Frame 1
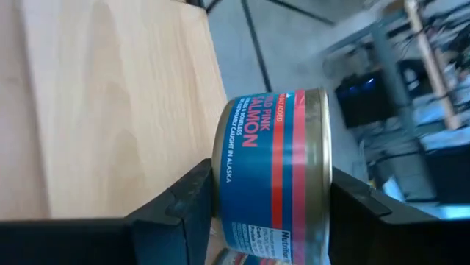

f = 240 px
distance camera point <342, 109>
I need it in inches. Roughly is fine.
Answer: 96 inches
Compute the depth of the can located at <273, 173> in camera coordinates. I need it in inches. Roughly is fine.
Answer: 3 inches
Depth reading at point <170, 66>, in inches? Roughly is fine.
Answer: 11 inches
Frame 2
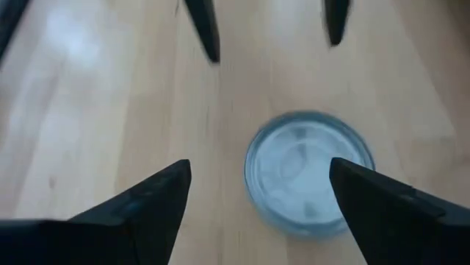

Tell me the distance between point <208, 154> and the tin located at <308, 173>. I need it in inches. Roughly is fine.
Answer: 3 inches
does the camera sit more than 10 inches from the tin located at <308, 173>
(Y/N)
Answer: N
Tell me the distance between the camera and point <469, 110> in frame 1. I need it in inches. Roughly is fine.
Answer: 83 inches
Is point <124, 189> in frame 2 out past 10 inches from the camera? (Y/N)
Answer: N
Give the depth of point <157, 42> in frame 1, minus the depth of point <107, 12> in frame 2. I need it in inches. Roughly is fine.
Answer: -2 inches
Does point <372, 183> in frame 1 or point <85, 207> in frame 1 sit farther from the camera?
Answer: point <372, 183> in frame 1
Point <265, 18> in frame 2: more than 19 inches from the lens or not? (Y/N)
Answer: N
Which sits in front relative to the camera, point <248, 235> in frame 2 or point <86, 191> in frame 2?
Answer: point <248, 235> in frame 2
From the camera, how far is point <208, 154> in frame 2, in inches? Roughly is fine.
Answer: 8 inches
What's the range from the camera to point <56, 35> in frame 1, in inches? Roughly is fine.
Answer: 8 inches
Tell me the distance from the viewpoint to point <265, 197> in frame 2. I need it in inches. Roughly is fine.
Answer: 7 inches
